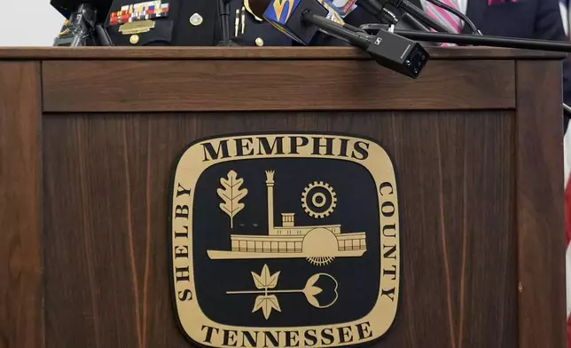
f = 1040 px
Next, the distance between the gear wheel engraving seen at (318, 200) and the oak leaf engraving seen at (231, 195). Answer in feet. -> 0.4 ft
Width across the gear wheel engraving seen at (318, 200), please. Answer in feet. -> 0.2 ft
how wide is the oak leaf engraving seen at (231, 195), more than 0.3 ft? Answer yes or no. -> no
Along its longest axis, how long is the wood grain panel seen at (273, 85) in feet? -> 2.3 ft
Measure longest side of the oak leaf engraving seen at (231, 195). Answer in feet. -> 0.3 ft
